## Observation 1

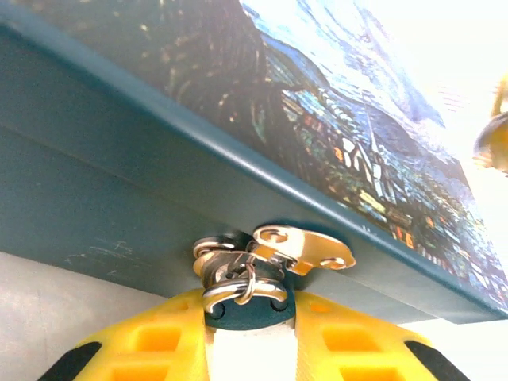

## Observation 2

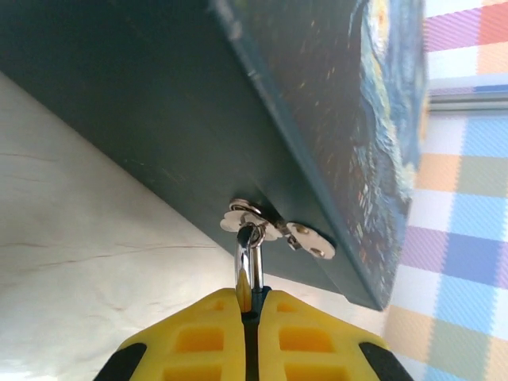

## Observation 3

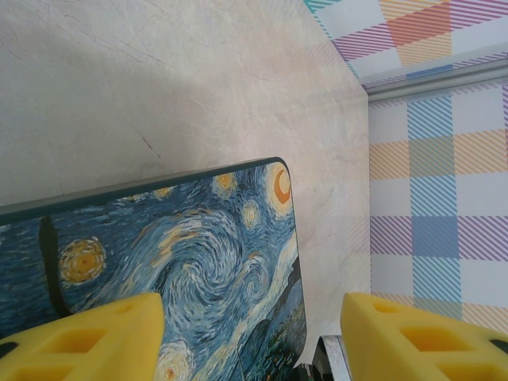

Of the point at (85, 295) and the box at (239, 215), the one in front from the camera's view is the point at (85, 295).
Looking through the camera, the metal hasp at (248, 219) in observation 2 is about 3.7 in away.
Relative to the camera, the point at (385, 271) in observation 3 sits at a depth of 28.3 in.
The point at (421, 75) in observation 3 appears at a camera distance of 26.8 in.
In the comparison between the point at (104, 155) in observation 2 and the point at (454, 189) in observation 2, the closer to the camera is the point at (104, 155) in observation 2.
